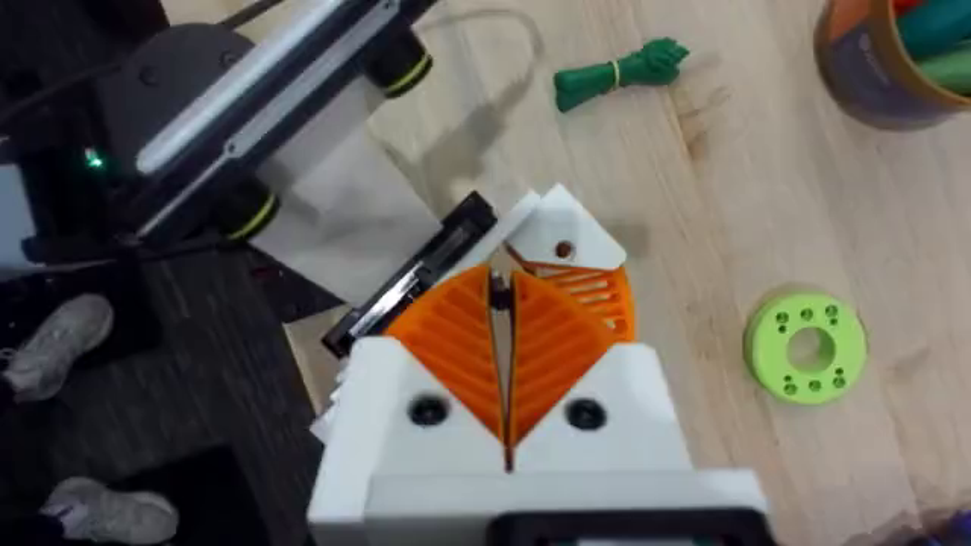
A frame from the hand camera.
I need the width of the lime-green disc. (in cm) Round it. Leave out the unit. 9
